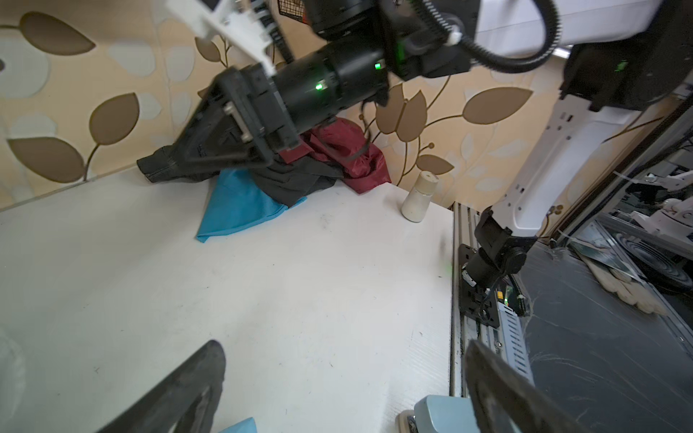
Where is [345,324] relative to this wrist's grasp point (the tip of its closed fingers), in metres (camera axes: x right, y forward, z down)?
(0.000, 0.278, 0.106)

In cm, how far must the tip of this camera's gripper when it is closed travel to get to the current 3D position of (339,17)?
24.2

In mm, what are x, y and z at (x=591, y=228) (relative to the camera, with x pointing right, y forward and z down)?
(885, 872, 46)

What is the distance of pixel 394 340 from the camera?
37.4 centimetres

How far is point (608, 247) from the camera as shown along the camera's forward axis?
0.796 m

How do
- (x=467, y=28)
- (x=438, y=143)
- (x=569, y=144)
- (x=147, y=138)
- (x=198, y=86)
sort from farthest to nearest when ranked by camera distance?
(x=438, y=143) > (x=198, y=86) > (x=147, y=138) > (x=569, y=144) > (x=467, y=28)

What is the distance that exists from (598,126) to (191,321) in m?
0.569

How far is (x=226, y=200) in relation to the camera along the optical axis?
0.487m

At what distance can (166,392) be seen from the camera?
67mm

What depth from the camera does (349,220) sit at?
0.566 m

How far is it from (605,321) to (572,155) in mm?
438

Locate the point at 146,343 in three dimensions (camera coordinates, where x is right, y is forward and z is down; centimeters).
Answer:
(-24.0, 29.0, 14.5)

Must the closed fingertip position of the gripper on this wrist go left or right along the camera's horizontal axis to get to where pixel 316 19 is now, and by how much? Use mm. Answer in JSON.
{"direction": "left", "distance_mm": 26}

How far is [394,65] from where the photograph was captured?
23.4 centimetres

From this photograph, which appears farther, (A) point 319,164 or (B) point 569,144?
(A) point 319,164

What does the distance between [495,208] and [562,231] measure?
435mm

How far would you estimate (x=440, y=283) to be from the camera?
0.487m

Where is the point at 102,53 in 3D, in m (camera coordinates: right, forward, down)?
(-0.434, 0.431, -0.269)

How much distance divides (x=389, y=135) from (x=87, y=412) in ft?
2.541

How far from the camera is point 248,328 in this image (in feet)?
1.090

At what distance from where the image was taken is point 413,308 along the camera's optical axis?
42.5cm

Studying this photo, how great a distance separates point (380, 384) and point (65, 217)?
1.778ft

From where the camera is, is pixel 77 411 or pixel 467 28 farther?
pixel 77 411

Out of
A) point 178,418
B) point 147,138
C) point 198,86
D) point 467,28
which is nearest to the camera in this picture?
point 178,418

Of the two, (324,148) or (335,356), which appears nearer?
(335,356)

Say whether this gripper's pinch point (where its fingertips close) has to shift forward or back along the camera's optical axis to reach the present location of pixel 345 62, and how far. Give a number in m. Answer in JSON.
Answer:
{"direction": "forward", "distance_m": 0.130}

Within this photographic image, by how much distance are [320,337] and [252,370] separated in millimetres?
95
